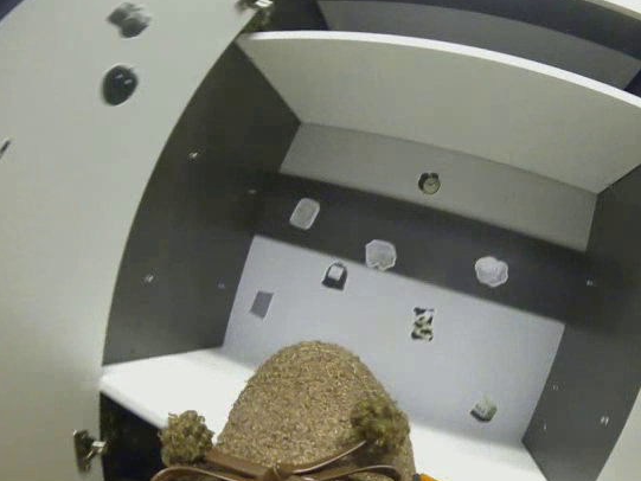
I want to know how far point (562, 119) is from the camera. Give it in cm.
about 32.5 cm
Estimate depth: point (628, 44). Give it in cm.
about 29.0 cm
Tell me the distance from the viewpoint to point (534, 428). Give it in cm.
about 39.4 cm
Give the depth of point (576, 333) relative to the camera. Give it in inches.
about 15.4 in
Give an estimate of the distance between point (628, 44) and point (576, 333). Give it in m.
about 0.446 m
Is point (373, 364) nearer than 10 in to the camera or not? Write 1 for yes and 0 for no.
0
